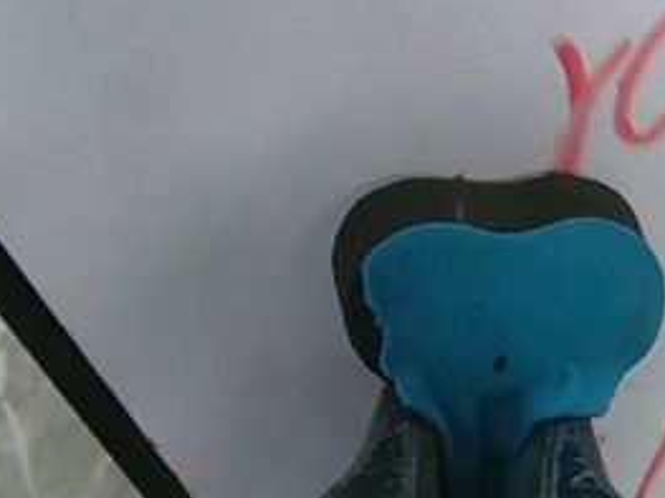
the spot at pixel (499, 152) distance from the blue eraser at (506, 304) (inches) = 0.7
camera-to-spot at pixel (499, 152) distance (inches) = 4.9
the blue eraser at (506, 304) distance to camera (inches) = 4.8
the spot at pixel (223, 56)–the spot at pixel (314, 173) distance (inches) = 0.7
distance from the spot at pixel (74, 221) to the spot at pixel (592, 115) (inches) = 2.3
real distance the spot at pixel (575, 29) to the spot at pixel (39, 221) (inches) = 2.5
